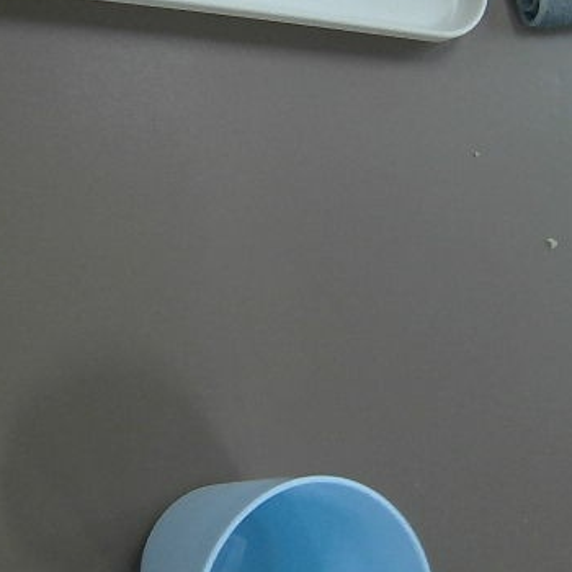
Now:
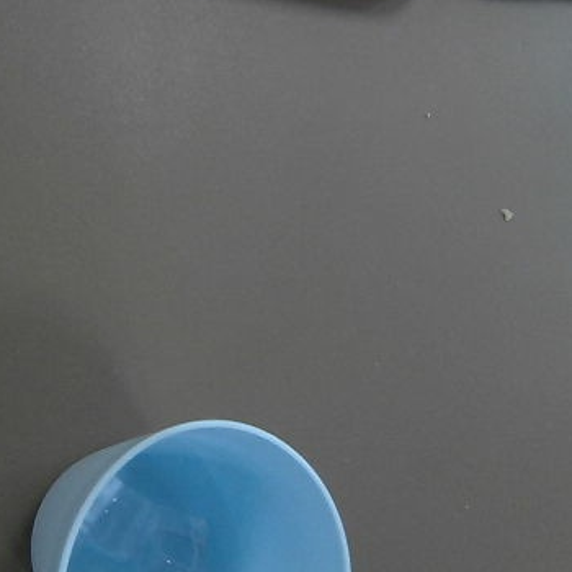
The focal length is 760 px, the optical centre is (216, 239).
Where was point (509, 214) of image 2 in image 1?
[553, 243]
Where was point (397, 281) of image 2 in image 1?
[454, 316]
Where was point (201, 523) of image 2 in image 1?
[296, 554]
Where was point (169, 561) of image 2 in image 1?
out of view
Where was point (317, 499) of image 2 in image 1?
[412, 540]
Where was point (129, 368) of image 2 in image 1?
[220, 413]
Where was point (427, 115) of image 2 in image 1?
[474, 155]
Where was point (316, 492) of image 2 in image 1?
[411, 535]
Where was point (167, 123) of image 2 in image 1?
[241, 183]
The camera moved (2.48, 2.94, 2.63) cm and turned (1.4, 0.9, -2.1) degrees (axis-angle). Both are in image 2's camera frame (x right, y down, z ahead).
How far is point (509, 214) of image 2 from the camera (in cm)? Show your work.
In image 1: (553, 243)
Lens distortion: small
Corrected for the turn = (553, 243) rotated by (-1.4, -0.9, 2.1) degrees = (538, 274)
Shift in y = 274 - 214 = 60 px
Pixels from centre = 274 - 239 = 35 px
Depth = (focal length * move down - pixels from centre * move ahead) / shift = (760 * 2.94 - 35 * 2.63) / 60 = (2234.4 - 92.05) / 60 = 2142.35 / 60 = 35.7 cm
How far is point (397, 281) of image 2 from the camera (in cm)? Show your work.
In image 1: (454, 316)
Lens distortion: small
Corrected for the turn = (454, 316) rotated by (-1.4, -0.9, 2.1) degrees = (438, 343)
Shift in y = 343 - 281 = 62 px
Pixels from centre = 343 - 239 = 104 px
Depth = (focal length * move down - pixels from centre * move ahead) / shift = (760 * 2.94 - 104 * 2.63) / 62 = (2234.4 - 273.52) / 62 = 1960.88 / 62 = 31.6 cm
